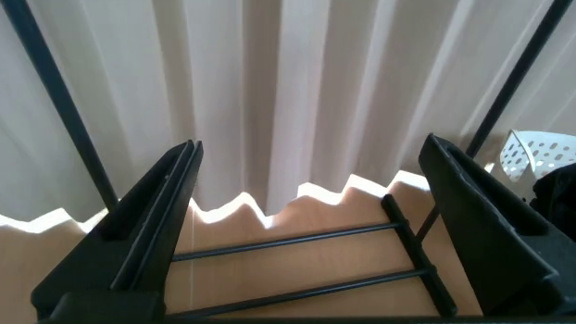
The distance from the camera to pixel (260, 163) is 858mm.
Pixel (39, 108) appears at a camera distance of 704mm.
Measured from the camera, the farther of pixel (325, 18) and pixel (299, 249) is pixel (299, 249).
Out of pixel (173, 91) and pixel (93, 187), the one further from the camera is pixel (93, 187).
From the viewpoint of this photo, pixel (329, 217) is 1033mm away.
